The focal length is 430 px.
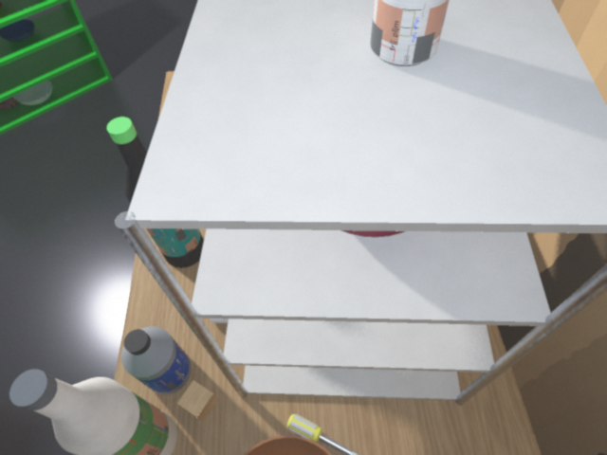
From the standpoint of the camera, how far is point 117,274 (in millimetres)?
1512

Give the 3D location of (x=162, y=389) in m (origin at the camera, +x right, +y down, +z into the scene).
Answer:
(-0.202, 0.232, 0.612)

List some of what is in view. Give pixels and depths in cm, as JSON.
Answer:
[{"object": "screwdriver", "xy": [315, 433], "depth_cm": 58.2}, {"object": "bottle", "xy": [156, 360], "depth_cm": 55.7}, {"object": "block", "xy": [197, 400], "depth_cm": 59.6}]

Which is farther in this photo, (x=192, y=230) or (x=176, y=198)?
(x=192, y=230)

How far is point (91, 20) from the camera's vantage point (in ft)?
8.027

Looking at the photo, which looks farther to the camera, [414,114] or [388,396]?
[388,396]

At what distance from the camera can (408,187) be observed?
26.5 centimetres

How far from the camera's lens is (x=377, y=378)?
631mm

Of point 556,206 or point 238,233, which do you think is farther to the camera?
point 238,233

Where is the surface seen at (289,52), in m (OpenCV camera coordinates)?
(-0.011, -0.142, 0.347)

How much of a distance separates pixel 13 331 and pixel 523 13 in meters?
1.635

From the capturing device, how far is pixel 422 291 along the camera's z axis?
38.5 centimetres

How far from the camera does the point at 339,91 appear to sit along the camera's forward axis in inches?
12.51

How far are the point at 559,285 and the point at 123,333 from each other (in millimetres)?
791

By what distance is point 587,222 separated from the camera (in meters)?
0.245

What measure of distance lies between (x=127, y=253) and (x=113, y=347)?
0.349 metres

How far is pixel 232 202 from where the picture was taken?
26.4cm

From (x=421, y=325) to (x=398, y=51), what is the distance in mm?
330
